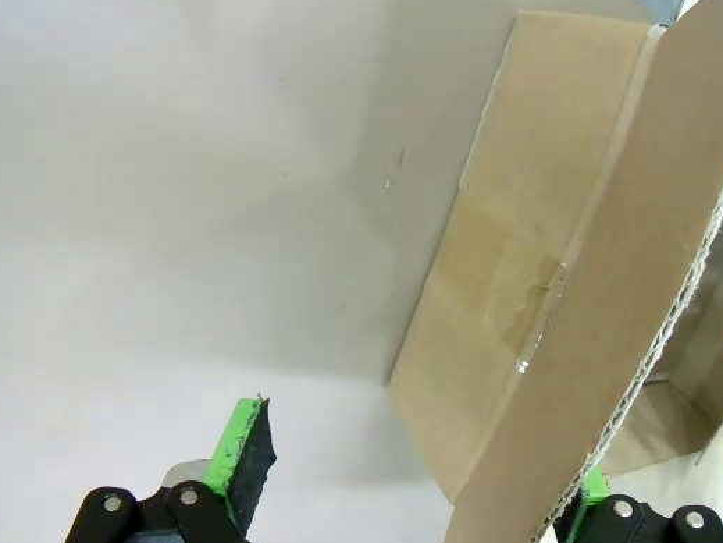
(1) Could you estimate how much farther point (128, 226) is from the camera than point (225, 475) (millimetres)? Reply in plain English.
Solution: Roughly 123 millimetres farther from the camera.
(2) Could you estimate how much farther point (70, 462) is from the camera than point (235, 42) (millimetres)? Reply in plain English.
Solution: Roughly 39 millimetres farther from the camera.
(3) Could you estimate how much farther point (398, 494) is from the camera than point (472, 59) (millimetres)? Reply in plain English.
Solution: Roughly 108 millimetres farther from the camera.
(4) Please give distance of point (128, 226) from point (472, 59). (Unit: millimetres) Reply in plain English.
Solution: Somewhere around 201 millimetres.
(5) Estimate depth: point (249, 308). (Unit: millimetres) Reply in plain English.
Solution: I'd estimate 267 millimetres.
